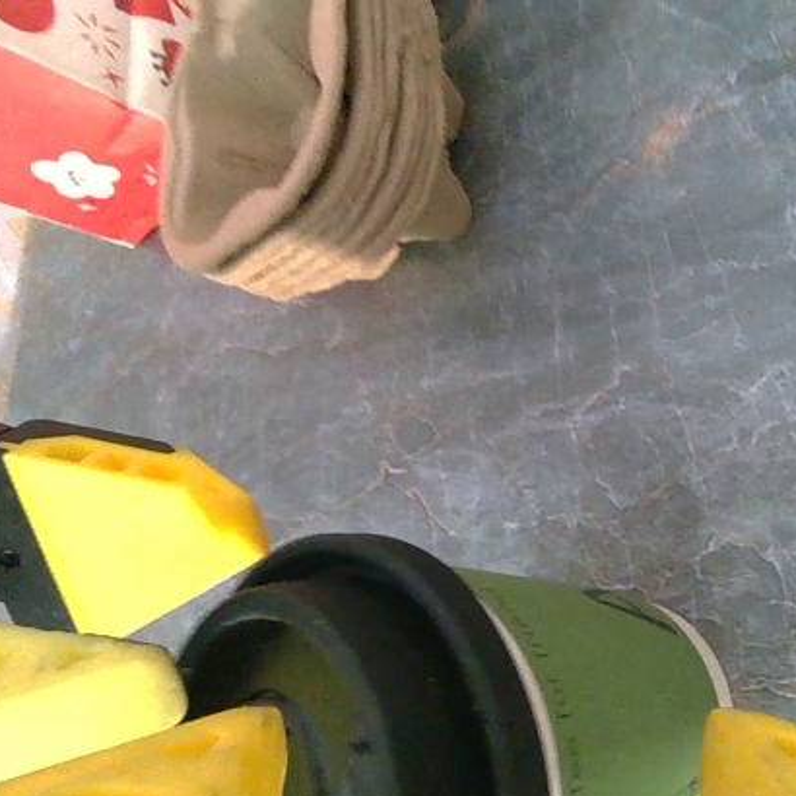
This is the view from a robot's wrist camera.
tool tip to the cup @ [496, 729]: 1.2 centimetres
